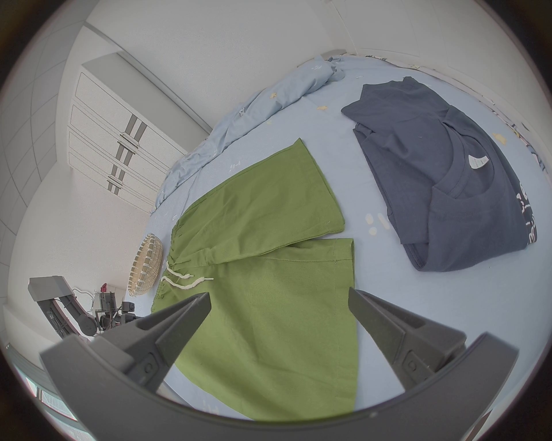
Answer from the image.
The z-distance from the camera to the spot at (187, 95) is 112.2 cm.
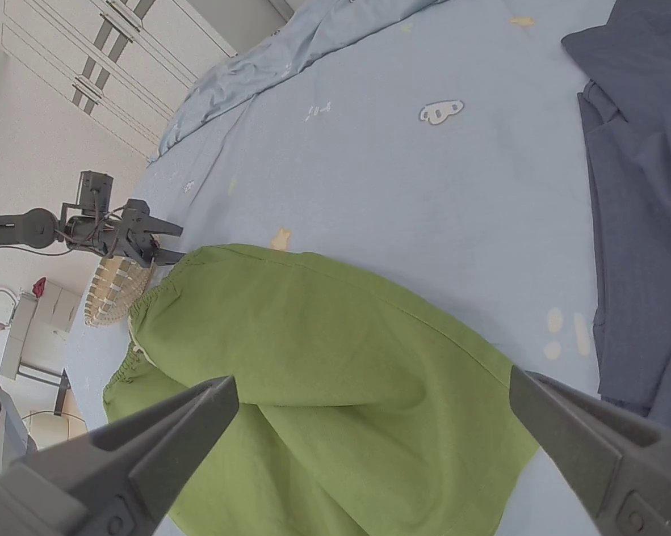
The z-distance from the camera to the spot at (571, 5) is 21.4 cm.
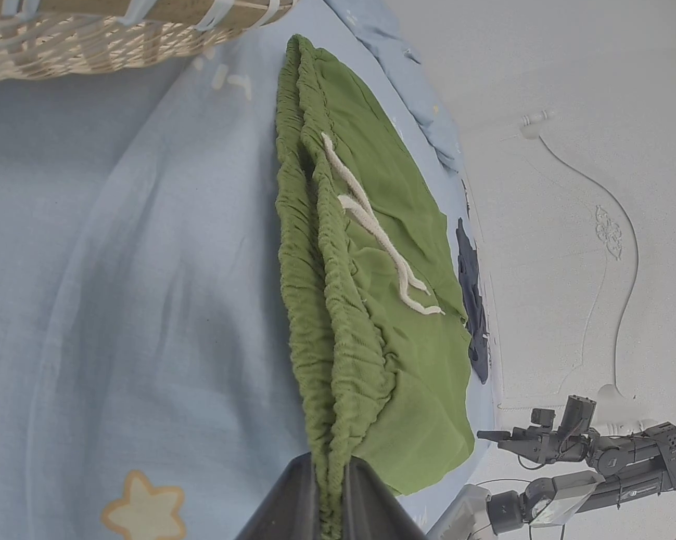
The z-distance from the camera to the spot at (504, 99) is 133.9 cm.
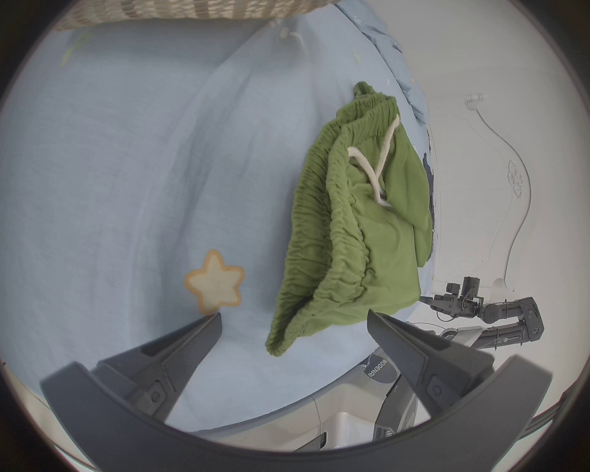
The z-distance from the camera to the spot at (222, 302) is 8.6 cm.
